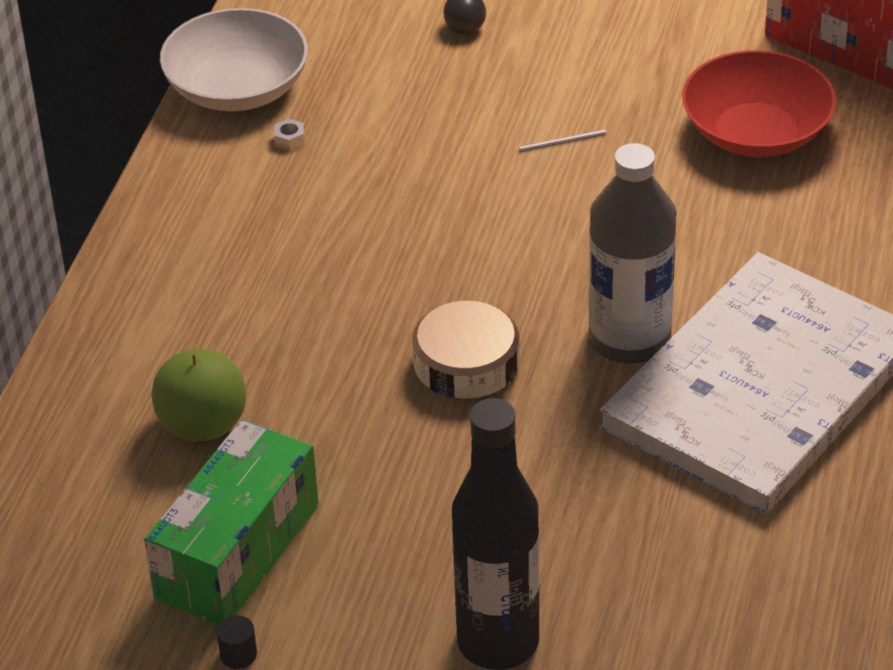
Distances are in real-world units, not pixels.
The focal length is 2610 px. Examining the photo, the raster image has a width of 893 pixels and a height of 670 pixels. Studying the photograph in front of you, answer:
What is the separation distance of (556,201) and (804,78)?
0.256 meters

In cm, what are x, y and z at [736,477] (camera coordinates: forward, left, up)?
(196.7, -21.9, -10.8)

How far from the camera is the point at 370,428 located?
204.5 cm

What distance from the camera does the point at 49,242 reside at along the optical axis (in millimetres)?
2903

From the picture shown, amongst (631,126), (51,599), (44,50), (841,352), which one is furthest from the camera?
(44,50)

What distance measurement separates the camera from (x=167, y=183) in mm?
2266

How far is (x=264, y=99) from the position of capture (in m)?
2.298

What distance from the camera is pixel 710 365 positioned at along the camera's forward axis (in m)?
2.054

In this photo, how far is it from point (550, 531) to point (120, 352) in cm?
39.8

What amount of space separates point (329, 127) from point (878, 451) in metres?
0.599

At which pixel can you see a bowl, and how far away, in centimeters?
(234, 58), 238.4 centimeters

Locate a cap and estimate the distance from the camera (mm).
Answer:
(236,641), 1857 mm

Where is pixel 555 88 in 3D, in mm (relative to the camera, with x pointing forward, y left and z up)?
(2345, -98, 222)

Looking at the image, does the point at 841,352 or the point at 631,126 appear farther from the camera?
the point at 631,126

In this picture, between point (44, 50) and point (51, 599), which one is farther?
point (44, 50)

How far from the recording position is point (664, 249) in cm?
201.7

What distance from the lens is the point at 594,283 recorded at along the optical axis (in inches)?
80.87

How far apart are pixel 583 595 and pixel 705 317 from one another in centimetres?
29.3

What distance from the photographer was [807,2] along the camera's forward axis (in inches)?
91.87
